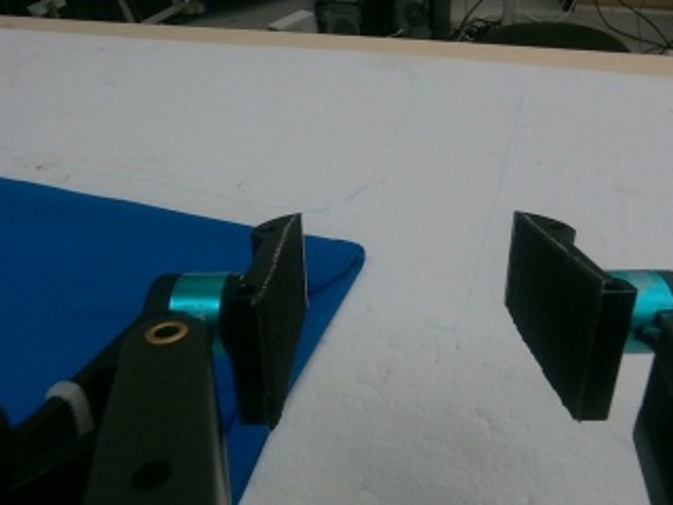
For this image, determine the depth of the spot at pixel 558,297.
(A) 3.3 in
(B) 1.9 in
(A) 3.3 in
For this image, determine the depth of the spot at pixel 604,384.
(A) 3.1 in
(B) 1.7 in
(A) 3.1 in
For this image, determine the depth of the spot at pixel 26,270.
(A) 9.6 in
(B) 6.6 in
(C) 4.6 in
(A) 9.6 in
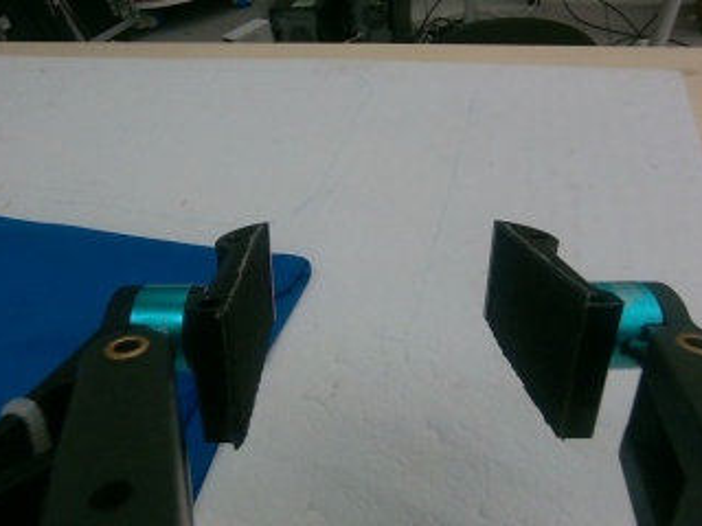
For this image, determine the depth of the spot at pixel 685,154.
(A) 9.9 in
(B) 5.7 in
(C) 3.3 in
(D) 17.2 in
(A) 9.9 in
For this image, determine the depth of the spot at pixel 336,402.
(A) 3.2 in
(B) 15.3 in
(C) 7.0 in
(C) 7.0 in
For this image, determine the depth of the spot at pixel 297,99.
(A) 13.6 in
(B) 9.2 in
(A) 13.6 in
